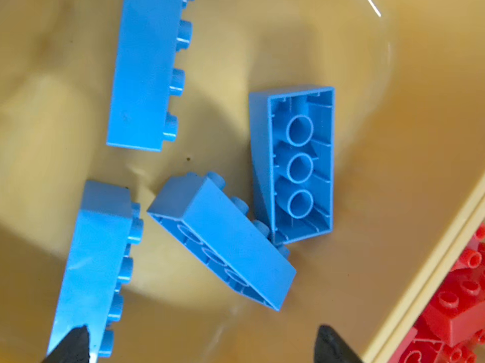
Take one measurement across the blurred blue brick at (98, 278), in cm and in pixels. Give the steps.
True size ≈ 2.1 cm
Edges: (65, 271), (121, 284)
Size in pixels = √((121 − 65)² + (284 − 271)²) = 57 px
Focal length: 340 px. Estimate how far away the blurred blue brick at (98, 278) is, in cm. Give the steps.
Depth = focal length × true size ÷ size in pixels = 340 × 2.1 ÷ 57 = 12.5 cm
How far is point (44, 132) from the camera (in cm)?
13.8
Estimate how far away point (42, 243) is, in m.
0.15
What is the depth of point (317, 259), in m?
0.16
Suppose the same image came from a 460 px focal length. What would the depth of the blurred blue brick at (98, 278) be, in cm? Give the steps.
Depth = focal length × true size ÷ size in pixels = 460 × 2.1 ÷ 57 = 16.9 cm
